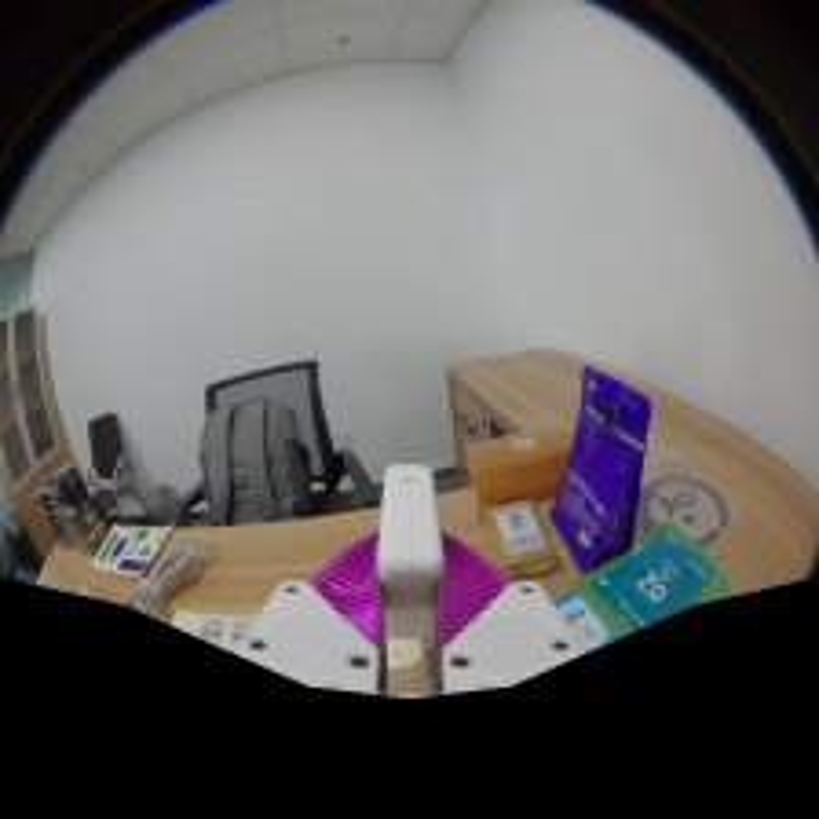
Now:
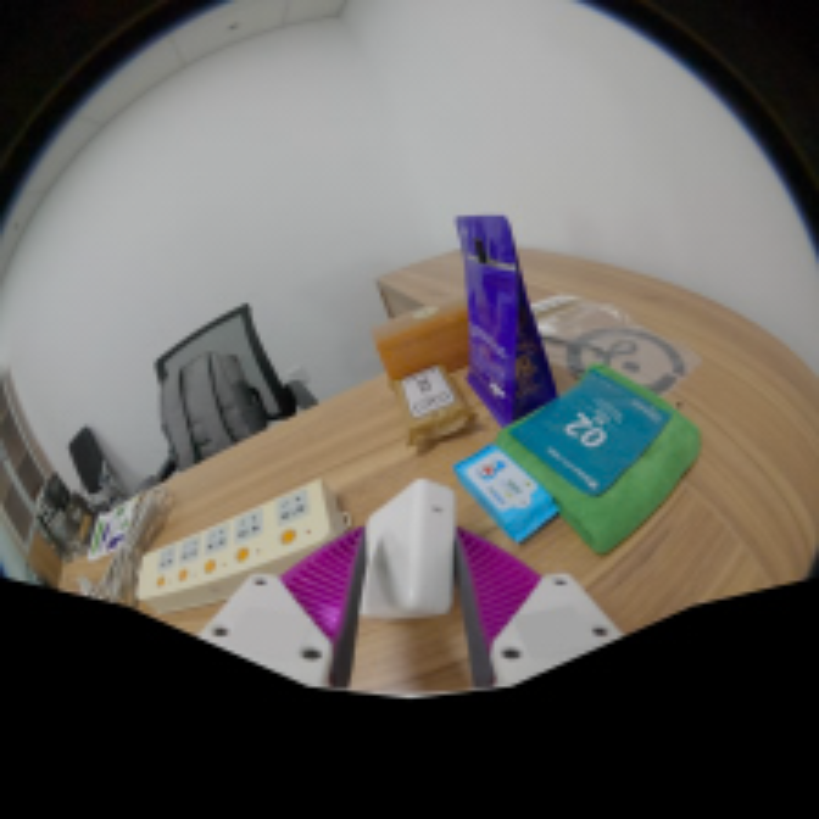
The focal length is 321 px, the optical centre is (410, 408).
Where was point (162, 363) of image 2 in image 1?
[214, 392]
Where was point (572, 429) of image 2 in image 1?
[642, 585]
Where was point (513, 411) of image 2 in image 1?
[594, 561]
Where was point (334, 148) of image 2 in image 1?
[425, 216]
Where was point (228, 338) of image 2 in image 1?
[290, 389]
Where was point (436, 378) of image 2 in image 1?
[528, 516]
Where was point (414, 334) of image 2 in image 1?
[513, 466]
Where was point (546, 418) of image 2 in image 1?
[623, 573]
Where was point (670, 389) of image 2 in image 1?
[715, 543]
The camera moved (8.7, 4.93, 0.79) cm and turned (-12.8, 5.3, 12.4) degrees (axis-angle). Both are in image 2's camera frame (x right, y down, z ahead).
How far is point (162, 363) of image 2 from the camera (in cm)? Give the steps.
In image 1: (214, 392)
Lens distortion: too large to triangulate
Depth ≈ 82.9 cm
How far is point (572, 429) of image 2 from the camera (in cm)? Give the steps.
In image 1: (642, 585)
Lens distortion: too large to triangulate
Depth ≈ 23.2 cm
